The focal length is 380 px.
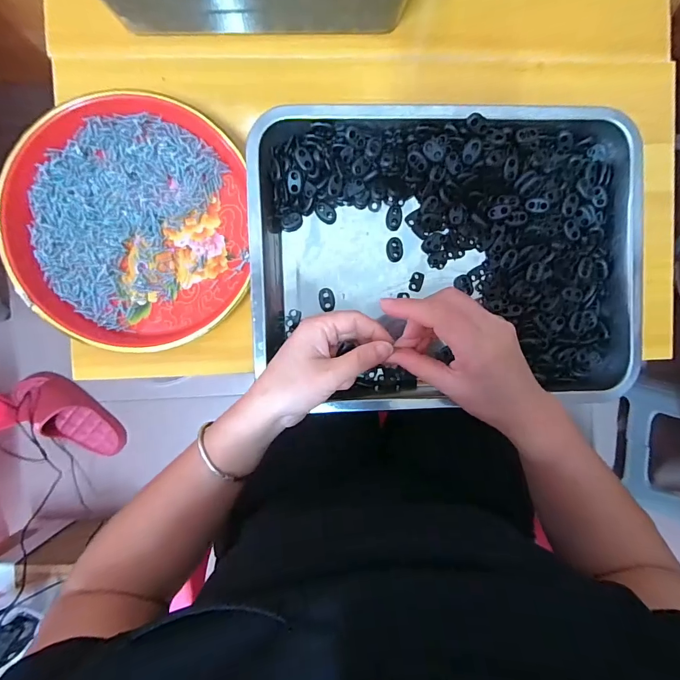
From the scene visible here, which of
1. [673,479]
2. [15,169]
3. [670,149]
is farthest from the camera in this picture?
[673,479]

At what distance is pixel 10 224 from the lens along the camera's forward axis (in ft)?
1.153

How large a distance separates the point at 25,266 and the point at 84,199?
79mm

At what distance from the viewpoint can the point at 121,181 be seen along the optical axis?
368 millimetres

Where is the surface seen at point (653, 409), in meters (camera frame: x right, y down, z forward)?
(0.701, 0.155, 0.823)

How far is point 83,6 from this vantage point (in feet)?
1.258

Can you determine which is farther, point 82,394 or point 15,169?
point 82,394

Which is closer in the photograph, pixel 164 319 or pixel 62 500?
pixel 164 319

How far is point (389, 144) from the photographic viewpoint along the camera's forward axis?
0.354 m

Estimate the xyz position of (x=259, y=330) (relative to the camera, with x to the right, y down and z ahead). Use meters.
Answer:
(-0.070, -0.008, 0.337)

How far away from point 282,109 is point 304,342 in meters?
0.207

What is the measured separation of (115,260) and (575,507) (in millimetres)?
464

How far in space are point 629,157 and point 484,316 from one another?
251mm

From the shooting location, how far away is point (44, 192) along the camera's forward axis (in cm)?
36.3

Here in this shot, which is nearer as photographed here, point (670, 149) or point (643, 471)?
point (670, 149)

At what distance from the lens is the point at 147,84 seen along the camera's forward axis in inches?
15.04

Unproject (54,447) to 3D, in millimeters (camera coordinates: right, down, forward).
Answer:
(-617, 235, 845)

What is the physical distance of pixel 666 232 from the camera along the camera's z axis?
394mm

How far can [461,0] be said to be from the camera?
40.0cm

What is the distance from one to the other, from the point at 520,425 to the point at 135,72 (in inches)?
18.60

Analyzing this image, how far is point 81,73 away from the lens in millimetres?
382

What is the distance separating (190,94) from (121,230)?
156 mm

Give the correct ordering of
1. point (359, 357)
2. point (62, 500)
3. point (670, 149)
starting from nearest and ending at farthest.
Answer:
point (359, 357)
point (670, 149)
point (62, 500)
